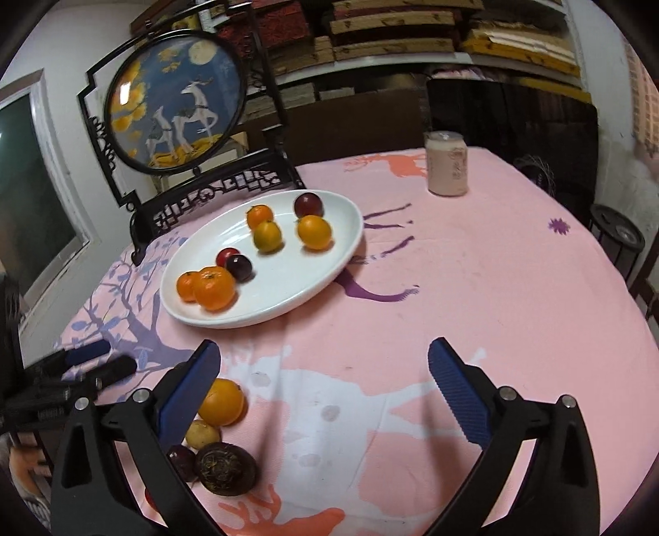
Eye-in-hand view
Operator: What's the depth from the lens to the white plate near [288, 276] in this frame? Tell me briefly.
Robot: Maybe 0.268 m.
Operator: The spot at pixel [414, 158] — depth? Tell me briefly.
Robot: Close to 0.495 m.
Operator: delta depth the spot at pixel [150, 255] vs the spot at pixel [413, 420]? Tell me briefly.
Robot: The spot at pixel [150, 255] is farther by 0.299 m.
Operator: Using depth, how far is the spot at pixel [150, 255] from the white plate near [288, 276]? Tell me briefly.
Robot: roughly 0.363 m
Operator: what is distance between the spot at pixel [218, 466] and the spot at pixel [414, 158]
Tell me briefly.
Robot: About 0.591 m.
